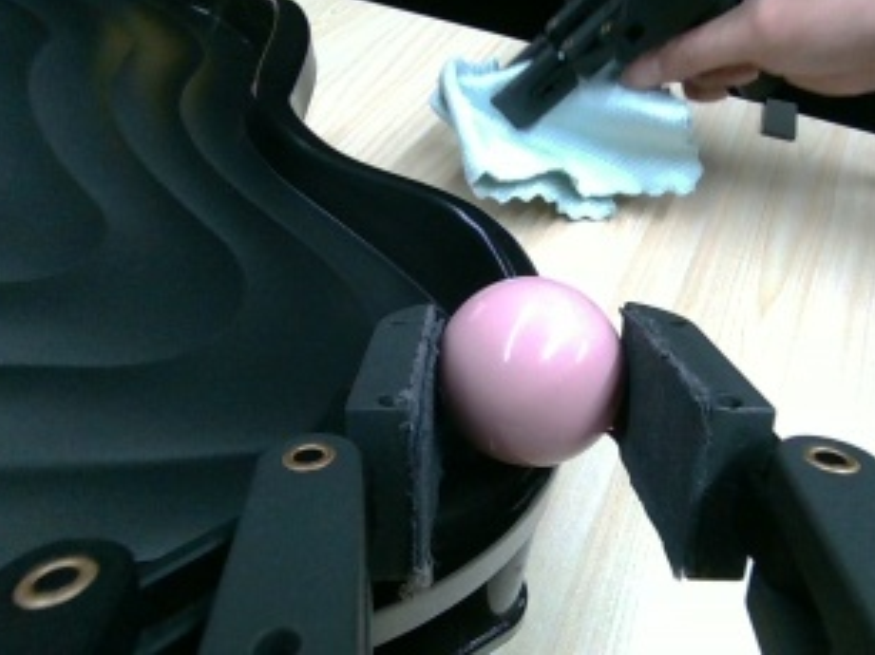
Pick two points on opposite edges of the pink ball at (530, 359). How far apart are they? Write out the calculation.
Actual size ~ 3.1 cm
Edges: (530, 277), (530, 462)
Size in pixels = 462 - 277 = 185 px
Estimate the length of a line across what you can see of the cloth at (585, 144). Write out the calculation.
Actual size ~ 12.8 cm
Edges: (457, 131), (698, 156)
Size in pixels = sqrt((698 - 457)**2 + (156 - 131)**2) = 242 px
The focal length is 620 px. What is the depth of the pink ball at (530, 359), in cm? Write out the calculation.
Depth = focal length * actual size / size in pixels = 620 * 3.1 / 185 = 10.4 cm
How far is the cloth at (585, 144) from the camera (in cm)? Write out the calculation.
Depth = focal length * actual size / size in pixels = 620 * 12.8 / 242 = 32.8 cm
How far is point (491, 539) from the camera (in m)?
0.10
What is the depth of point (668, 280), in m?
0.31
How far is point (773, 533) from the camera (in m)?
0.07
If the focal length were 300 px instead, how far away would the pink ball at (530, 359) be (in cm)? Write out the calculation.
Depth = focal length * actual size / size in pixels = 300 * 3.1 / 185 = 5.0 cm
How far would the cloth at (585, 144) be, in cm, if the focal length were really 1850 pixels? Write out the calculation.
Depth = focal length * actual size / size in pixels = 1850 * 12.8 / 242 = 97.9 cm
